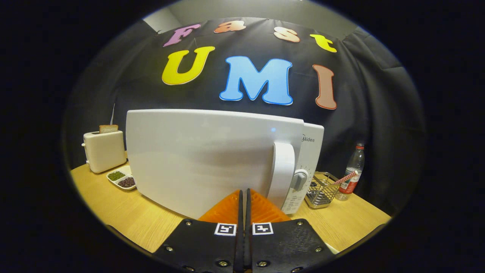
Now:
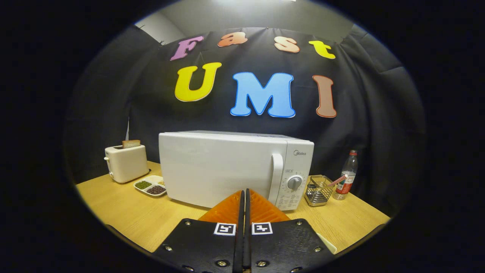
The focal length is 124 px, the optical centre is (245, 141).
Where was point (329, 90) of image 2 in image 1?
[329, 81]
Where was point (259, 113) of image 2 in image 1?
[252, 98]
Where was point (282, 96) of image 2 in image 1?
[278, 81]
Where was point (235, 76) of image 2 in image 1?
[228, 60]
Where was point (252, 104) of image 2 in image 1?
[245, 88]
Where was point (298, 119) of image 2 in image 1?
[295, 108]
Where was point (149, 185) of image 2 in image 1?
[121, 176]
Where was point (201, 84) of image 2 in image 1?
[190, 67]
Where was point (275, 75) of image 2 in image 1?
[272, 60]
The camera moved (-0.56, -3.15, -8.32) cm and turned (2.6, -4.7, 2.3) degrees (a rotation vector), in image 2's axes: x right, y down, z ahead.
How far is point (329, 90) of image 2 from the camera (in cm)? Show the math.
Match in image 1: (329, 81)
Lens distortion: too large to triangulate
Estimated depth ~ 55.2 cm
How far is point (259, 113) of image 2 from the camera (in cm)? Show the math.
Match in image 1: (252, 98)
Lens distortion: too large to triangulate
Estimated depth ~ 61.5 cm
